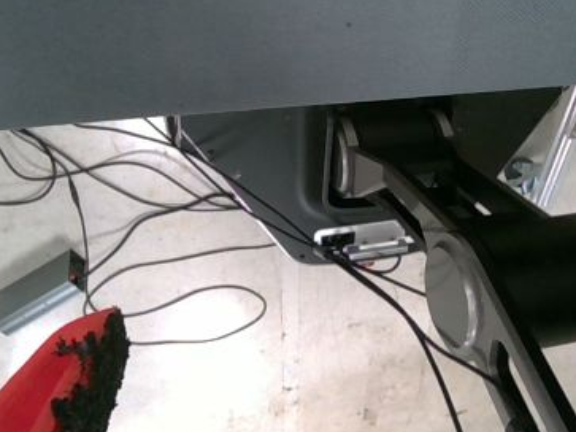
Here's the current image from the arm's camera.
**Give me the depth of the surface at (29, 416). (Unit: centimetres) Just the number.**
7.2

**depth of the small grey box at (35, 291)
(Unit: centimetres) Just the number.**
135.3

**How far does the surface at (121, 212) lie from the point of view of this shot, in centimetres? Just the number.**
134.0

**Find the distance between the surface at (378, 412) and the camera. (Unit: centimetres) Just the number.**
207.4

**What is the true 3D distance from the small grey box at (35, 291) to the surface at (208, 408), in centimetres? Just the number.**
71.9

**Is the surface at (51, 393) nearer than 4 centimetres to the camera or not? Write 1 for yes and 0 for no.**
0

